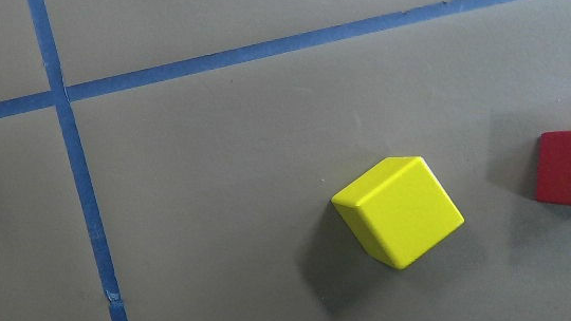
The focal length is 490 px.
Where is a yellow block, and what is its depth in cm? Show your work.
Position in the image: (398, 210)
Edge pixels: (370, 170), (427, 250)
Size in pixels = sqrt((427 - 370)^2 + (250 - 170)^2) = 98 px
True size ≈ 6.1 cm
Distance = focal length * true size / size in pixels = 490 * 6.1 / 98 = 30.5 cm
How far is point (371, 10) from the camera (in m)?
0.330
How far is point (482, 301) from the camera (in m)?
0.344
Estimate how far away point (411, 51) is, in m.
0.334
